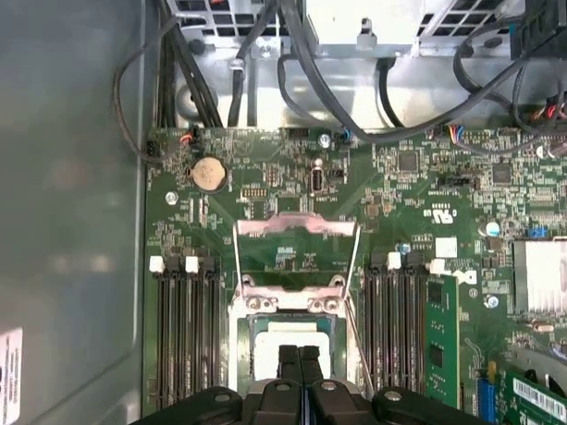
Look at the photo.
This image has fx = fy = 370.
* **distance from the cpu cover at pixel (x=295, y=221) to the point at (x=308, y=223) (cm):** 0.8
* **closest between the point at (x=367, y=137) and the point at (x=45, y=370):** point at (x=45, y=370)
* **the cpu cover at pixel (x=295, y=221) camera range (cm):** 22.2
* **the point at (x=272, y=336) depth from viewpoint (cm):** 21.1
